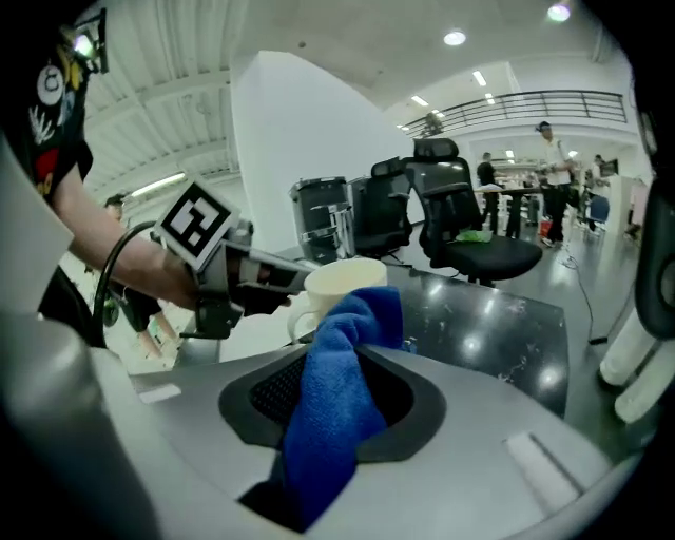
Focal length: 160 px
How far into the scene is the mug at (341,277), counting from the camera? That's 17.3 cm.
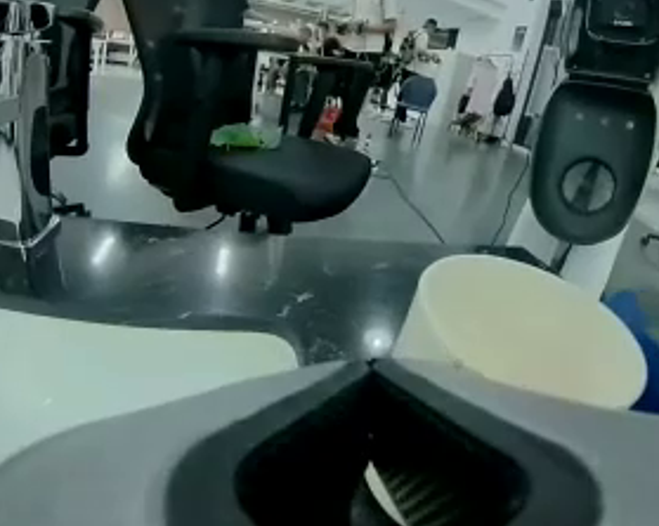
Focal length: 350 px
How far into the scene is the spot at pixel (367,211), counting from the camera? That's 189.0 cm.
